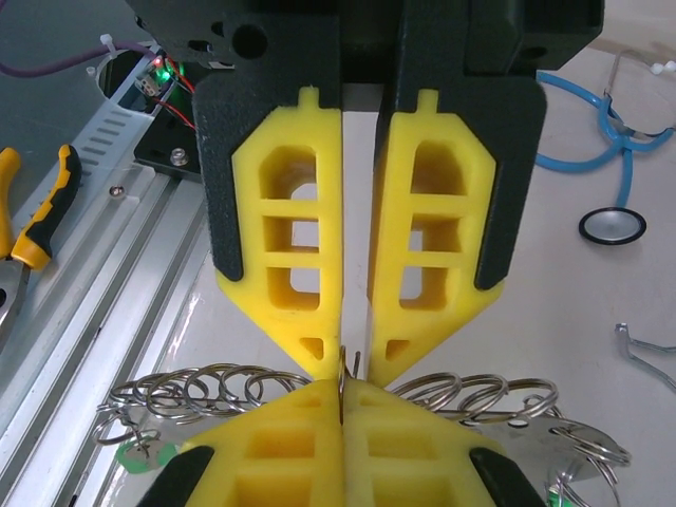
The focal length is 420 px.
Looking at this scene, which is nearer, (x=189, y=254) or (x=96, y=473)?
(x=96, y=473)

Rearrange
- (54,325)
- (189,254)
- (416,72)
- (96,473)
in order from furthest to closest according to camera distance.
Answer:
1. (189,254)
2. (54,325)
3. (96,473)
4. (416,72)

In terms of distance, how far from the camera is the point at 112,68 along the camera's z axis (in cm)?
36.2

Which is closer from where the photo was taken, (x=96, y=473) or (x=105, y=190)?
(x=96, y=473)

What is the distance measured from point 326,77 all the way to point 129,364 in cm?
22.6

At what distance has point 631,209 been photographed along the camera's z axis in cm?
37.0

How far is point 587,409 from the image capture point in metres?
0.266

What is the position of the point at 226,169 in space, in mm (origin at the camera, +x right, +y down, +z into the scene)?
(-20, -16, 77)

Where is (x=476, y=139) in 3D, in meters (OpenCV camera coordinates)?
(0.025, -0.020, 0.074)

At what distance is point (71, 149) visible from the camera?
11.26 inches

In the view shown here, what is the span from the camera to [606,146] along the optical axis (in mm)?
410

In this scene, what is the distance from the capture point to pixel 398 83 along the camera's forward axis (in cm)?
7.1

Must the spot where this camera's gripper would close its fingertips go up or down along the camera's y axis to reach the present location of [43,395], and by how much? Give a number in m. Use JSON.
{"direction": "down", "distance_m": 0.044}

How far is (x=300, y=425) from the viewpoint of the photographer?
0.071 m

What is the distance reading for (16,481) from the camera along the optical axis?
203mm

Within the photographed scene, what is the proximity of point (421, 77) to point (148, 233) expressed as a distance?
10.17 inches

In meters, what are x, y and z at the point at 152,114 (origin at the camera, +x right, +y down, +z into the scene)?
(-0.151, -0.115, 0.340)

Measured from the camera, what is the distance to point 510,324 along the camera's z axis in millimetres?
290

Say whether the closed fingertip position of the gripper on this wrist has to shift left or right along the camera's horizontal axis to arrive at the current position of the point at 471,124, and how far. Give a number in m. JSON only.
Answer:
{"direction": "right", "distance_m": 0.023}

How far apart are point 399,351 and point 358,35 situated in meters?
0.066

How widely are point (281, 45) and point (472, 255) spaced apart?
0.052 m

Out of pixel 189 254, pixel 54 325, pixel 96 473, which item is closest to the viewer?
pixel 96 473

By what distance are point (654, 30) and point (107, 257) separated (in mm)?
679

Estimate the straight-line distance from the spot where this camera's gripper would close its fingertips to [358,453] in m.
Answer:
0.032

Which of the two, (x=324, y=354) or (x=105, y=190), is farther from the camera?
(x=105, y=190)

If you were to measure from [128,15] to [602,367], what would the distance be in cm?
51.0

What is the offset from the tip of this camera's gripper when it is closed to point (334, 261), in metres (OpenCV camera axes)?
(-0.002, -0.032, -0.011)
